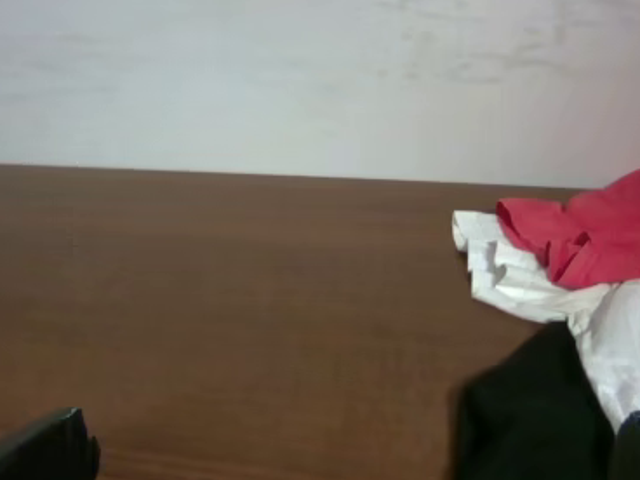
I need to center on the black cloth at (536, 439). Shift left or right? Right.
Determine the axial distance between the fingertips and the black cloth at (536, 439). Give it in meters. 0.142 m.
